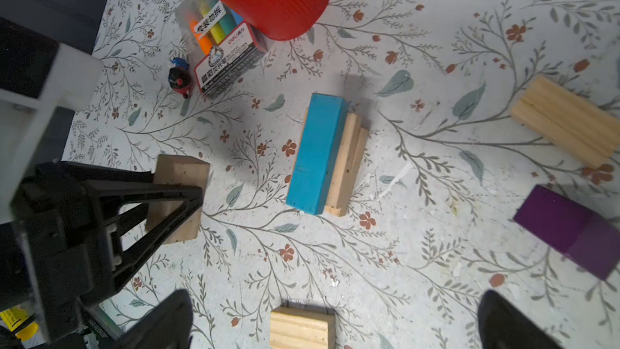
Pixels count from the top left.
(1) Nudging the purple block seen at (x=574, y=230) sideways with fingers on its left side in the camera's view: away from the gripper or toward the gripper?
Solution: away from the gripper
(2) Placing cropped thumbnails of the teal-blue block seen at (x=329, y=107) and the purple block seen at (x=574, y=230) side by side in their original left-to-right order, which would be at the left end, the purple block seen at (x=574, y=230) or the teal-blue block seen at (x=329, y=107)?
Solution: the teal-blue block
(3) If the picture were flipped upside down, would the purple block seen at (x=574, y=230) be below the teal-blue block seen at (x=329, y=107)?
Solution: no
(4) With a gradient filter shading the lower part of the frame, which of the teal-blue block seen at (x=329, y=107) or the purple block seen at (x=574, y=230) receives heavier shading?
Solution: the purple block
